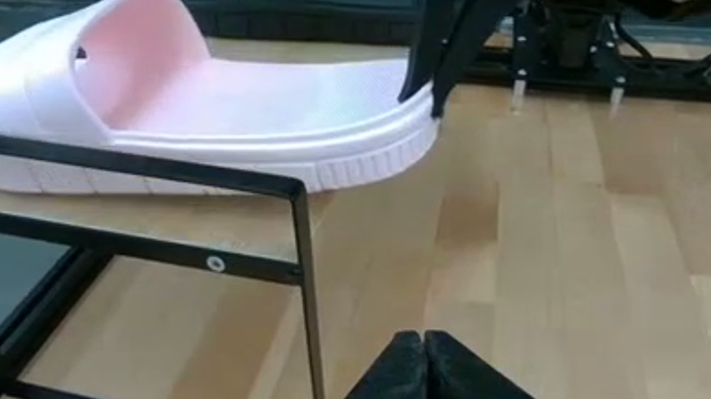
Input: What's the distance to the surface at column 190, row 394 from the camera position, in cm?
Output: 34.9
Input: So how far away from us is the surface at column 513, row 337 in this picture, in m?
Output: 0.379
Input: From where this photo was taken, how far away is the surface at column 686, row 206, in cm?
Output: 49.4
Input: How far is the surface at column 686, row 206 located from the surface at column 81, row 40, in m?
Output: 0.468
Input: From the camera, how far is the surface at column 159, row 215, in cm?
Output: 25.1
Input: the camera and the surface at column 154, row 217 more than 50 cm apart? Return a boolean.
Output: false
